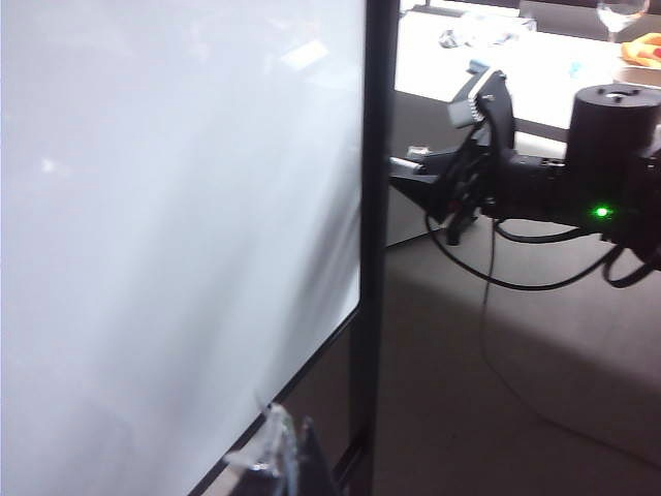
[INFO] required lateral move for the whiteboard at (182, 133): left
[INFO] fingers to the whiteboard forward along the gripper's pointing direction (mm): 202
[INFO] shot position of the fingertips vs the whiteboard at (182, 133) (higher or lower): lower
